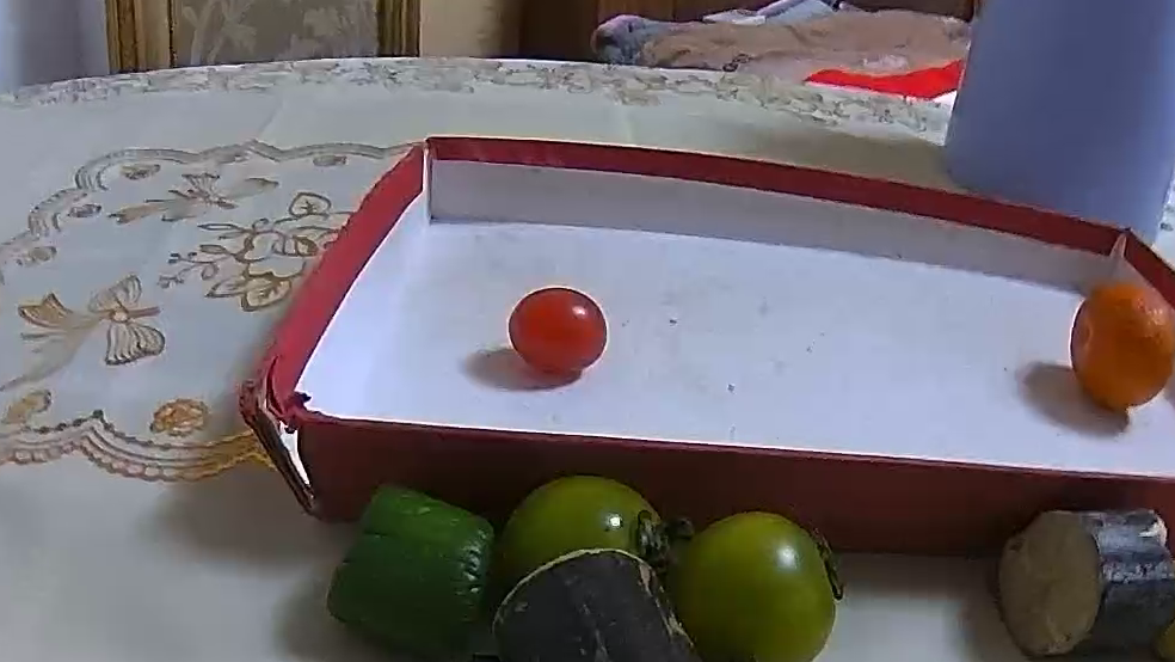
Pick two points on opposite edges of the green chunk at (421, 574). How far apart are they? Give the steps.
True span ≈ 3.2 cm
Endpoints: (391, 651), (449, 505)
Span in the image = sqrt((449 - 391)^2 + (651 - 505)^2) = 157 px
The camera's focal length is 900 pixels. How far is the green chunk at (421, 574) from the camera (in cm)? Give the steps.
Depth = focal length * true span / span in the image = 900 * 3.2 / 157 = 18.3 cm
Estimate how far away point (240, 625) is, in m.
0.178
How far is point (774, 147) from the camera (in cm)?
49.6
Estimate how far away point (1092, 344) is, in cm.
27.6
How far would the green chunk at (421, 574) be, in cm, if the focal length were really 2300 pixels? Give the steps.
Depth = focal length * true span / span in the image = 2300 * 3.2 / 157 = 46.9 cm
